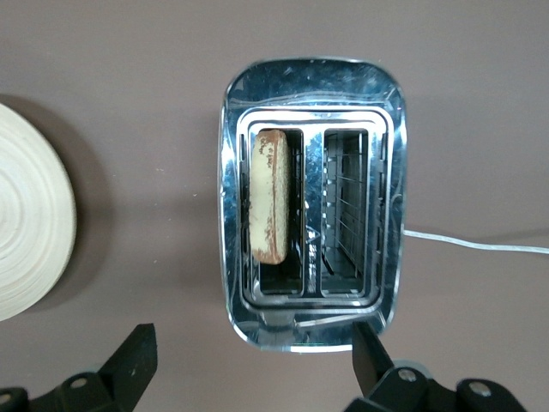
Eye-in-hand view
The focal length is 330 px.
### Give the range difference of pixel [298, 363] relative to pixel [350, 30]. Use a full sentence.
The camera's distance to pixel [298, 363] is greater than its distance to pixel [350, 30] by 6.4 cm.

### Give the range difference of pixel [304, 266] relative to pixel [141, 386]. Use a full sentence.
The camera's distance to pixel [304, 266] is greater than its distance to pixel [141, 386] by 15.1 cm.

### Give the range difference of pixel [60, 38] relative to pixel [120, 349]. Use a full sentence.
The camera's distance to pixel [60, 38] is greater than its distance to pixel [120, 349] by 29.7 cm.

